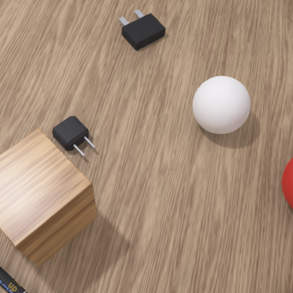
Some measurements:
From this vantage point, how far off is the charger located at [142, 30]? 412 millimetres from the camera.
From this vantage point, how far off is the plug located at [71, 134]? 342 millimetres from the camera.
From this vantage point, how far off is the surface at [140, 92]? 391 millimetres from the camera.
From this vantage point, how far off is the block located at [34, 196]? 243 millimetres from the camera.
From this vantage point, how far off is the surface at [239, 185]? 351 millimetres from the camera.
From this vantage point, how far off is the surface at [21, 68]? 392 millimetres from the camera.
